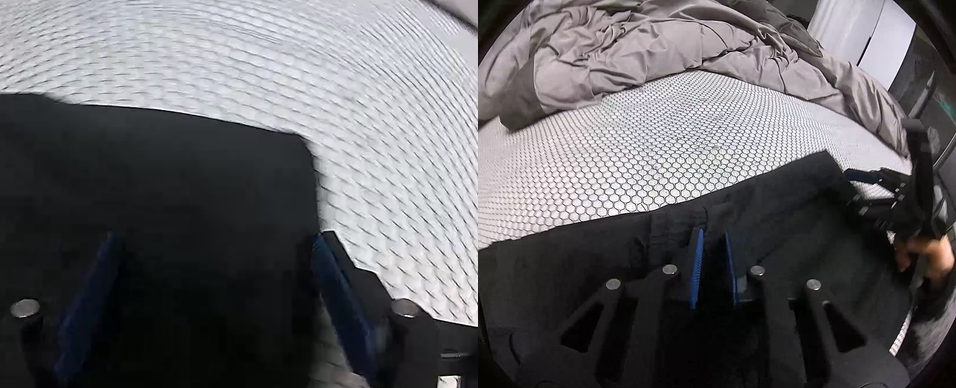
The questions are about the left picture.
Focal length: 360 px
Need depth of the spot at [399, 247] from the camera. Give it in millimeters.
135
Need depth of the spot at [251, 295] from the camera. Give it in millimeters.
126
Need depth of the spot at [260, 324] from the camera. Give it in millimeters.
122
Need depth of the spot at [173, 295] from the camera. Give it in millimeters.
122
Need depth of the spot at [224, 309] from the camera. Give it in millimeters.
123
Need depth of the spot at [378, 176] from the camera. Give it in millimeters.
150
